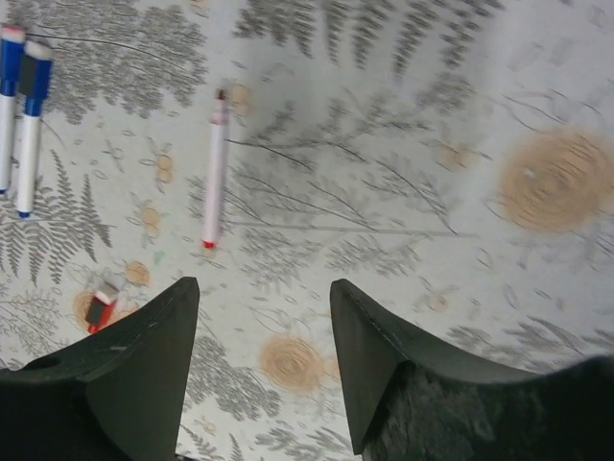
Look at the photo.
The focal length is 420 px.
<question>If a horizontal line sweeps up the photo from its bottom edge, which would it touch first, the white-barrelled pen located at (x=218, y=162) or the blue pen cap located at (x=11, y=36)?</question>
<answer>The white-barrelled pen.</answer>
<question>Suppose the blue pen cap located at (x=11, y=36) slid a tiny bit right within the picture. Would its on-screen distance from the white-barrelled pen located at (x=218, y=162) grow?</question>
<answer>No.</answer>
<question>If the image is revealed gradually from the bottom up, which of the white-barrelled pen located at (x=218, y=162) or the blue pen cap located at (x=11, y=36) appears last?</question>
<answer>The blue pen cap.</answer>
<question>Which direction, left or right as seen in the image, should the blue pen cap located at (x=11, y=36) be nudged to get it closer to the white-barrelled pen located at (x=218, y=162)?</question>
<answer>Right.</answer>
